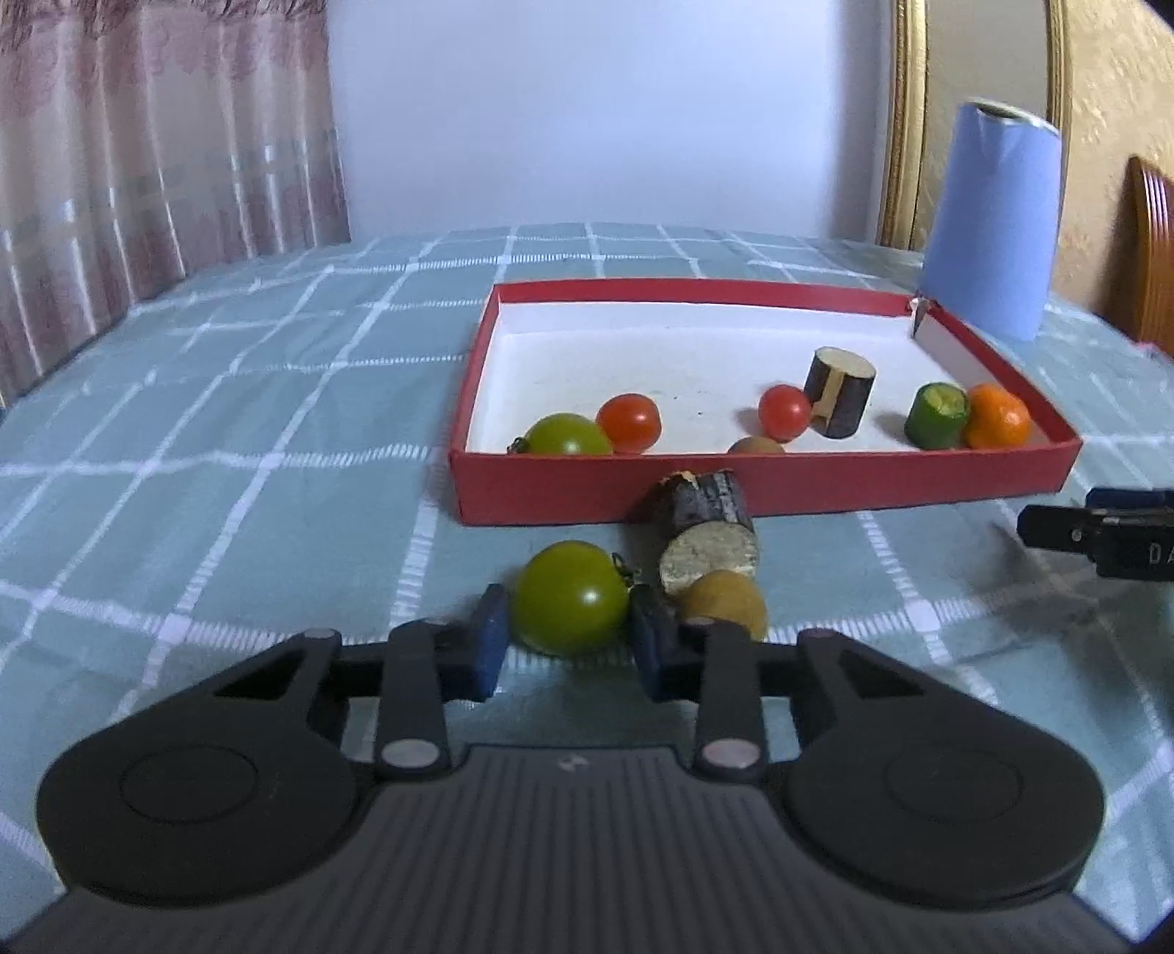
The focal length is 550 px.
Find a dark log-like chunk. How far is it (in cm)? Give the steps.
Location: (706, 533)
Edge pixels: (663, 535), (752, 524)
Size in pixels = √((752 - 663)² + (535 - 524)²) = 90 px
True size ≈ 2.9 cm
Depth = focal length · true size / size in pixels = 550 · 2.9 / 90 = 17.7 cm
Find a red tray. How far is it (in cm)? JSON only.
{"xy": [763, 489], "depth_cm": 19.4}
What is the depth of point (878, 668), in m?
0.077
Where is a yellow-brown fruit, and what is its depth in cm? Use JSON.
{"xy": [723, 602], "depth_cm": 14.3}
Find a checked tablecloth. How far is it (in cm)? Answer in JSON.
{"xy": [219, 410], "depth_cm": 28.2}
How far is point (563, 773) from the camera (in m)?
0.058
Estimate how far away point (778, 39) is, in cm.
75.8
